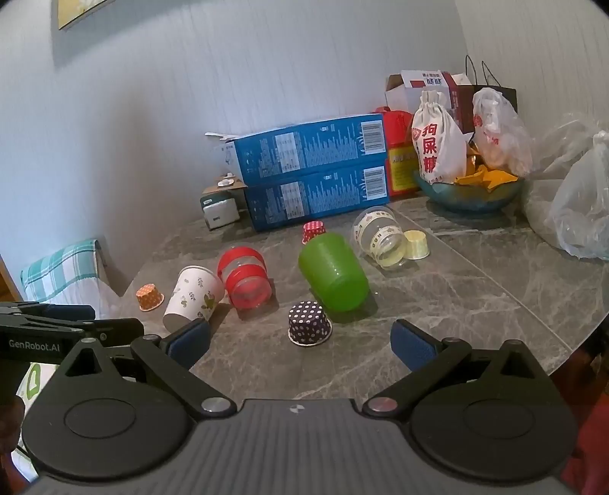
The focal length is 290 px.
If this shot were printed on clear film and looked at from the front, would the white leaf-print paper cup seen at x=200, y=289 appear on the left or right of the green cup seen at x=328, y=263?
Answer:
Left
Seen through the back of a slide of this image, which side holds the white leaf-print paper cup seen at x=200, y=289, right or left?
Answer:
Right
